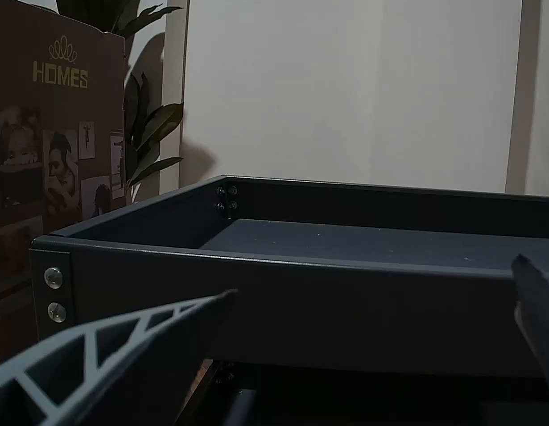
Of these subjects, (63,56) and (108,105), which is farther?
(108,105)

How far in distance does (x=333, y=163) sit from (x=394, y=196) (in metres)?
1.236

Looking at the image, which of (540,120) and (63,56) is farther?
(540,120)

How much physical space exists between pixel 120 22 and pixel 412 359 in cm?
165.3

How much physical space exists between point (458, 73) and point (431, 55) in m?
0.117

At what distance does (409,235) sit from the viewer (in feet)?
1.706

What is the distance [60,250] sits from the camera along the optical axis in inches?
9.78

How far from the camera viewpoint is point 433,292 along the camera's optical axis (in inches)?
8.18

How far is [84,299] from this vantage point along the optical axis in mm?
252

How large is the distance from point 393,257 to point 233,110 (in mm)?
1465

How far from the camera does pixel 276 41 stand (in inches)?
67.55

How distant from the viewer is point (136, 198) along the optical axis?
1.712 metres

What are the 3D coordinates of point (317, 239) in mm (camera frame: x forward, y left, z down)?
(503, -47, 32)

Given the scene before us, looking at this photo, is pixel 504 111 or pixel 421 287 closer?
pixel 421 287

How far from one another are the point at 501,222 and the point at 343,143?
126.2cm

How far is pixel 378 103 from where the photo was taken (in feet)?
4.928

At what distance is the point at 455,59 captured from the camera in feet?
4.673

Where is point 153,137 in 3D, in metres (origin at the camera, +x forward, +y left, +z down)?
(1.601, 0.435, -0.262)

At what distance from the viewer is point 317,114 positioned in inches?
68.39

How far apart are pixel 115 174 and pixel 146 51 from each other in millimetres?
1361

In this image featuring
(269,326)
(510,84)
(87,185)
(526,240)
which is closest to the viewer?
(269,326)

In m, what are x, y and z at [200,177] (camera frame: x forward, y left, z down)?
(1.870, 0.311, -0.145)

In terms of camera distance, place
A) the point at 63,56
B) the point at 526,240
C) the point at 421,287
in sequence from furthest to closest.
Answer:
the point at 526,240, the point at 63,56, the point at 421,287
